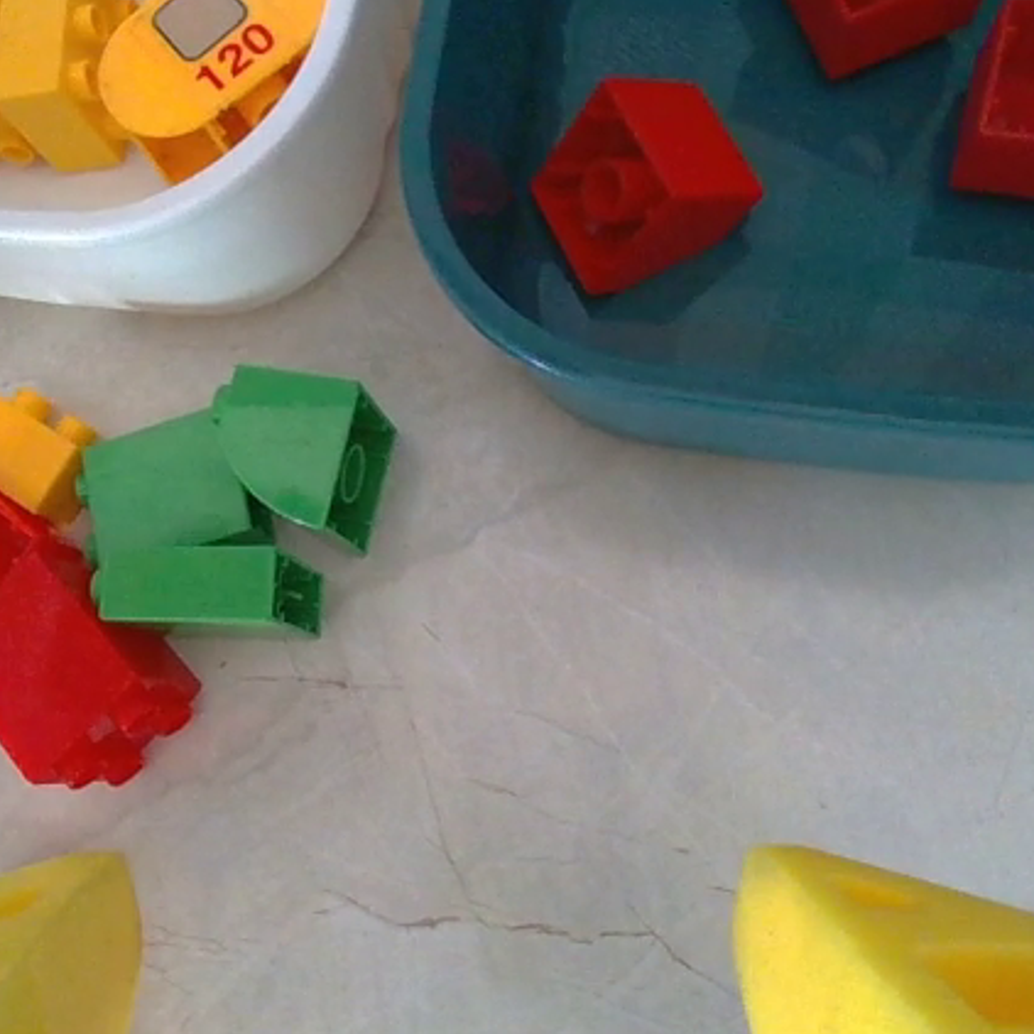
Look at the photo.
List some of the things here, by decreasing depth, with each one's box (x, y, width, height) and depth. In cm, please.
- green toy block: [76, 409, 198, 155]; 22.0 cm
- red toy block: [532, 78, 230, 216]; 19.9 cm
- green toy block: [93, 544, 230, 93]; 19.7 cm
- green toy block: [213, 365, 184, 189]; 19.6 cm

